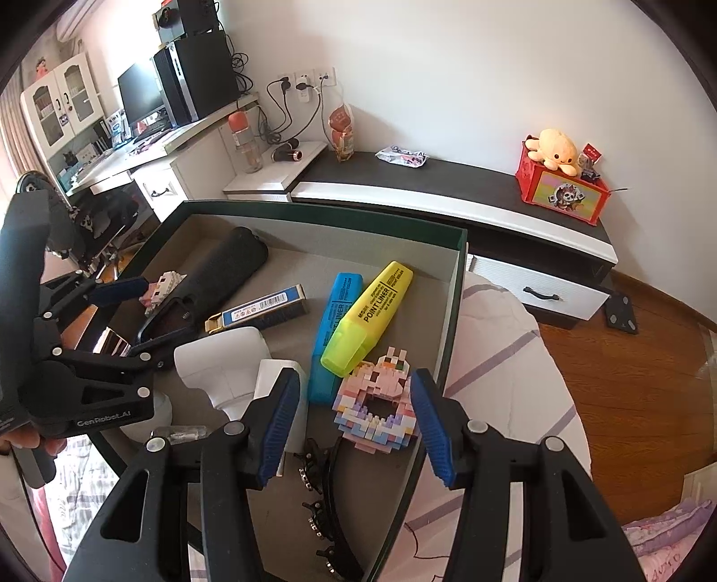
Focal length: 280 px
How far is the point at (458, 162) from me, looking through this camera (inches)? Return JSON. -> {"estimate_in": 37.2}
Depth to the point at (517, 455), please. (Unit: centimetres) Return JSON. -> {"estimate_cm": 6.6}
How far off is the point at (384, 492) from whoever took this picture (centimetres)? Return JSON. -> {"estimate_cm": 13.3}
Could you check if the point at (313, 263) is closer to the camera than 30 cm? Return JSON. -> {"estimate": true}
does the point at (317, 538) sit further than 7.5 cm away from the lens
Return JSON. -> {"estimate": true}
